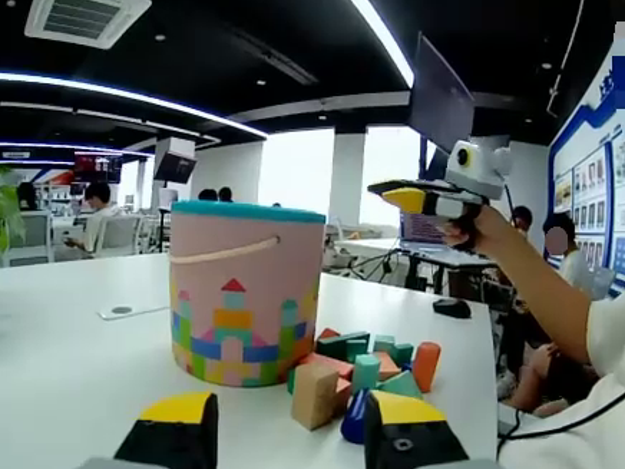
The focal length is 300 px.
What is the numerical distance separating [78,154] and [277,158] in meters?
3.763

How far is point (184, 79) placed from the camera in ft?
11.927

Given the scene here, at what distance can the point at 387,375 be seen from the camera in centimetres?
34.8

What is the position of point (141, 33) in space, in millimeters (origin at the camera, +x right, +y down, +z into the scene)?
(-1734, -2226, 2302)

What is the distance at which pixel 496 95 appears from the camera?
314.9 cm

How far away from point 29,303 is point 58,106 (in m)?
5.240

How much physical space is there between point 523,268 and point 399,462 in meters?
0.417

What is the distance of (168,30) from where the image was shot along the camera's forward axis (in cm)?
238.9

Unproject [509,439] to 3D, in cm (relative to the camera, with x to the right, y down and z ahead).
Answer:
(22.0, 20.8, 21.3)

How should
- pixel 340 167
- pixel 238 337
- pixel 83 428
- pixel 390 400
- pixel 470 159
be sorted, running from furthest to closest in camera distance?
pixel 340 167 > pixel 470 159 > pixel 238 337 > pixel 83 428 > pixel 390 400

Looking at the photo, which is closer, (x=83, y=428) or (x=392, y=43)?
(x=83, y=428)

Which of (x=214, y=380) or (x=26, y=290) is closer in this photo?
(x=214, y=380)

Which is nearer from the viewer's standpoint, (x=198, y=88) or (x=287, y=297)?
(x=287, y=297)

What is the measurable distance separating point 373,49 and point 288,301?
3497 mm

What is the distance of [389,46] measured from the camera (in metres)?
2.310

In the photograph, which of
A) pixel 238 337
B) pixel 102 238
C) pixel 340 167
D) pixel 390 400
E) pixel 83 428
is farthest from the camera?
pixel 340 167

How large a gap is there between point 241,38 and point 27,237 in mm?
2897

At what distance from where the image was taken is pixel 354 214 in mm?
4975

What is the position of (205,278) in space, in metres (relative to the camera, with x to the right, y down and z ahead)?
(-0.110, 0.045, 0.294)

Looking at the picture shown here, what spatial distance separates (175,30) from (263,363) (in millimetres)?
3422

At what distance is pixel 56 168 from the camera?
15.607ft

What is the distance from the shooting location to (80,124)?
4.469 meters

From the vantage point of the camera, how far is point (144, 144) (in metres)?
5.663
